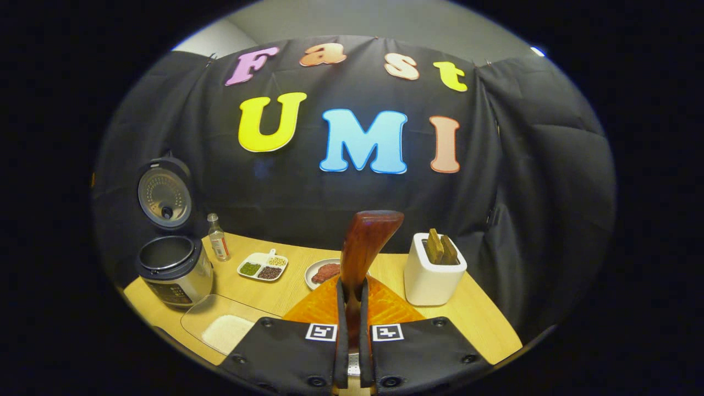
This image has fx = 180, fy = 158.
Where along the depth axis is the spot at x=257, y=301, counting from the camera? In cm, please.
34.5
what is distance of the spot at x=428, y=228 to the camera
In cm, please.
76.1
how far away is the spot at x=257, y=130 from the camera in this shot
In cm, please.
64.5
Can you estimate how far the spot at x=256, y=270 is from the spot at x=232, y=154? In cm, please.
58.9
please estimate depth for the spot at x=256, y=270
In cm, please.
46.9
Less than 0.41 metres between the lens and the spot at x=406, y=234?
no
